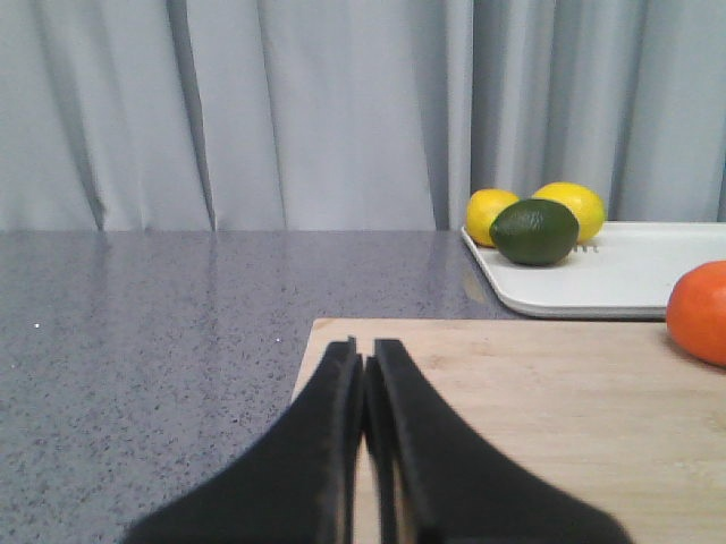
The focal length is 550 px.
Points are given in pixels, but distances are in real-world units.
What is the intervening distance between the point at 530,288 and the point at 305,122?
34.2cm

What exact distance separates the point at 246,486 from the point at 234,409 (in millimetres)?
260

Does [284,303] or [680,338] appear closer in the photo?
[680,338]

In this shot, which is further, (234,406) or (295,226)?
(295,226)

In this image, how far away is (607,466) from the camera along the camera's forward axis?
0.242 m

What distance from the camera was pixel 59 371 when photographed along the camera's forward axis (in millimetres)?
358

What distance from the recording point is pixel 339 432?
3.20 inches

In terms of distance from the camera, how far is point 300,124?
0.679 metres

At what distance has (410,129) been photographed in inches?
26.45

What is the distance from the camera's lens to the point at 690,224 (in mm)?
672

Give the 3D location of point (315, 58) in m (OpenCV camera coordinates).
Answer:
(-0.056, -0.220, 0.652)

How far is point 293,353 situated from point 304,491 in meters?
0.320

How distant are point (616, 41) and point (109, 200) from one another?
634 millimetres

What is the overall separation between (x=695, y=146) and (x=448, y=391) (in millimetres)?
562

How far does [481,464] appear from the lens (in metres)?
0.072

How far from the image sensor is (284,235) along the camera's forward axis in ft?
2.266

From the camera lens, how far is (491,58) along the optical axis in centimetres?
67.1

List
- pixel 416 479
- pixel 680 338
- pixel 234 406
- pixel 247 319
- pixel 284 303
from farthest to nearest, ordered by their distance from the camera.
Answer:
pixel 284 303
pixel 247 319
pixel 680 338
pixel 234 406
pixel 416 479

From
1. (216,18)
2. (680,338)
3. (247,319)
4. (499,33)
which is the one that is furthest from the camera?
(499,33)

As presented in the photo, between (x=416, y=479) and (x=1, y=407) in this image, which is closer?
(x=416, y=479)

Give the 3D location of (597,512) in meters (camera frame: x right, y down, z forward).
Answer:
(0.026, 0.029, 0.062)

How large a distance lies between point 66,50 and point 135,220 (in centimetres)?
20.8

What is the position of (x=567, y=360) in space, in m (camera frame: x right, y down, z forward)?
(0.122, 0.069, 0.335)
